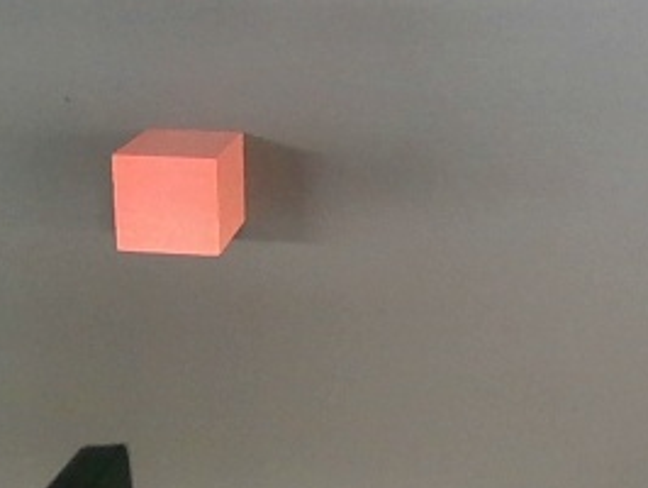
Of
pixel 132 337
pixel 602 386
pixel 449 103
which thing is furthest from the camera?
pixel 132 337

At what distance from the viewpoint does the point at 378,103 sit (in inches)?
23.06

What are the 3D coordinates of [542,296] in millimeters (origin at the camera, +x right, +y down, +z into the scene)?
(143, 35, 615)

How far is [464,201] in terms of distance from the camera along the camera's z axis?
0.600 metres

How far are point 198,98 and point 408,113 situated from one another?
13.2 centimetres

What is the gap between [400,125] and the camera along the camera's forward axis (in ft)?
1.931

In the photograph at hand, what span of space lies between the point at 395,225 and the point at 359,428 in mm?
151

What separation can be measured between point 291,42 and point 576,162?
7.58 inches

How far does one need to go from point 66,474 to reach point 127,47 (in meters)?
0.483

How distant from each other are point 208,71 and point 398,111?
4.76 inches

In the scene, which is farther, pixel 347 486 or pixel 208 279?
pixel 347 486

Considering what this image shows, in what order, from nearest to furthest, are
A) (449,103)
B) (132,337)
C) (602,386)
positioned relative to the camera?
(449,103), (602,386), (132,337)

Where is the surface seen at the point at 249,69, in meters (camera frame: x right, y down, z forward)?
(-0.046, -0.109, 0.592)

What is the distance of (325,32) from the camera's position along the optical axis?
1.886 feet

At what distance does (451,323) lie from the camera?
633mm

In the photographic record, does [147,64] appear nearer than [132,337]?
Yes

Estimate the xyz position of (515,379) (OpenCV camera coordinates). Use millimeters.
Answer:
(129, 91, 641)

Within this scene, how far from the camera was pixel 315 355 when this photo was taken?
2.164 feet

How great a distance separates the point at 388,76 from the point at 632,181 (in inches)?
6.58

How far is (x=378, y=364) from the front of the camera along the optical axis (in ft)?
2.146

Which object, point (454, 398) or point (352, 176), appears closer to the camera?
point (352, 176)

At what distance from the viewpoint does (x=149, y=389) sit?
2.266ft

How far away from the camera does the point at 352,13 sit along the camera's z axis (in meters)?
0.567
